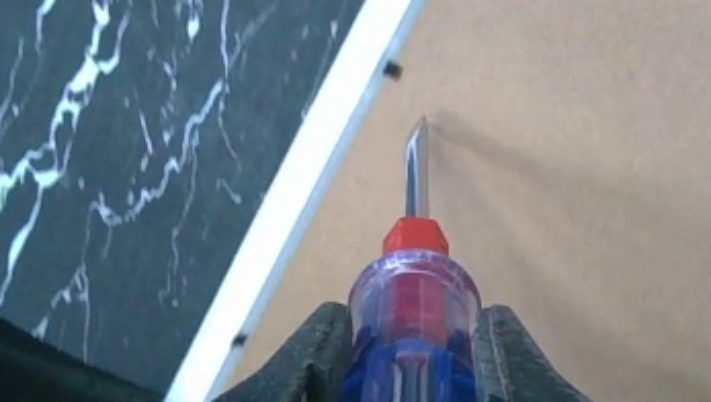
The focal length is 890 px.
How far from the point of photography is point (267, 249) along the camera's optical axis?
28.9cm

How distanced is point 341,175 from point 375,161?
0.045ft

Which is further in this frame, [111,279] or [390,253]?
[111,279]

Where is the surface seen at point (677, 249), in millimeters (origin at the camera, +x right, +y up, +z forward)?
(79, -12, 211)

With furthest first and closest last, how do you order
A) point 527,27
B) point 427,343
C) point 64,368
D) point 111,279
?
point 111,279 → point 64,368 → point 527,27 → point 427,343

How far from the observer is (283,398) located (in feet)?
0.327

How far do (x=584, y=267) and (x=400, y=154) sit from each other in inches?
2.71

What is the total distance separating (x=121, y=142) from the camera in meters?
0.361

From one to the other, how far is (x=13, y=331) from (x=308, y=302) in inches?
3.48

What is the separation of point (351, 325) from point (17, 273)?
29.1cm

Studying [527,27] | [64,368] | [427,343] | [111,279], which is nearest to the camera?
[427,343]

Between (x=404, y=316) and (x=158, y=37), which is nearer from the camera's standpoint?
(x=404, y=316)

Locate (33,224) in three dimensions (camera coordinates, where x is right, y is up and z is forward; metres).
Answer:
(-0.133, -0.010, 0.389)

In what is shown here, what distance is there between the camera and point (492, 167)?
9.68 inches

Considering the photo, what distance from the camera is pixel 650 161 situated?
8.56 inches

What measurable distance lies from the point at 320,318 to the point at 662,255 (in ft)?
0.364

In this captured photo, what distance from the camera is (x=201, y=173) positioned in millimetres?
330

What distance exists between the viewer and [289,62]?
1.018ft

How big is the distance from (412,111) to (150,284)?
13.2 cm

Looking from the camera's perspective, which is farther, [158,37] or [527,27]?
[158,37]

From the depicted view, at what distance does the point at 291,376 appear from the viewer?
10.8 centimetres

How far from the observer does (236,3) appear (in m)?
0.330

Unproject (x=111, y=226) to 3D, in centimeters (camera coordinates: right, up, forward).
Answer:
(-9.3, -1.0, 35.8)
